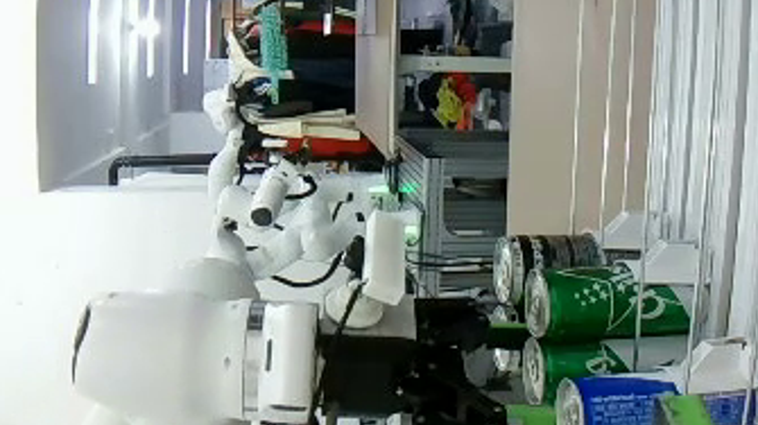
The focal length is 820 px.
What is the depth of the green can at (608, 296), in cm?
61.2
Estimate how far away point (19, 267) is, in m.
3.886
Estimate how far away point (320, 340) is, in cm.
53.3
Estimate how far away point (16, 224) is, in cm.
385.9
